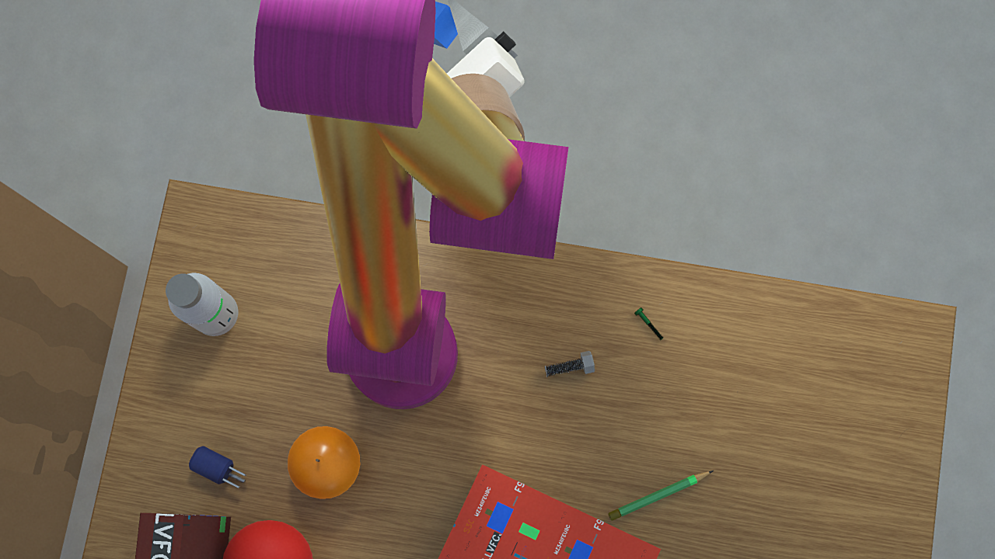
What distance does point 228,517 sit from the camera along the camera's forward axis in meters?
1.19

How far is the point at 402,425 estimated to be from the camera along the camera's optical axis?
3.994 feet

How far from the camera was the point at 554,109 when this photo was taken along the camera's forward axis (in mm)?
2005

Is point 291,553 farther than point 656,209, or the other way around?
point 656,209

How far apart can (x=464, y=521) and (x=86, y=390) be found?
3.033 feet

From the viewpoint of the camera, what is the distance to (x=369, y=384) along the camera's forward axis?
1.19 metres

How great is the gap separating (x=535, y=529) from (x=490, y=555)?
48 millimetres

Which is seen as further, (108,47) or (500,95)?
(108,47)

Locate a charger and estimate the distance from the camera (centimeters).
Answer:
[214,466], 118.6 centimeters

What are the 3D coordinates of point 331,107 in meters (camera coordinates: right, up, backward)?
(-0.095, 0.099, -0.712)

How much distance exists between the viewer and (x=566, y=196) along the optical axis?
77.79 inches

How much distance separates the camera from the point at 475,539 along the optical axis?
3.810ft

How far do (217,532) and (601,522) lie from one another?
358mm

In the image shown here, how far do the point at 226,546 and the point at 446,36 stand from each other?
0.53 m

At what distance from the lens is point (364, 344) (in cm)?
104.4

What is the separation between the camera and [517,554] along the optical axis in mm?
1158

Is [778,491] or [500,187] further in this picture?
[778,491]

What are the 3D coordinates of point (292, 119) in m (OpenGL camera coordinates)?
(-0.332, 0.259, -2.008)
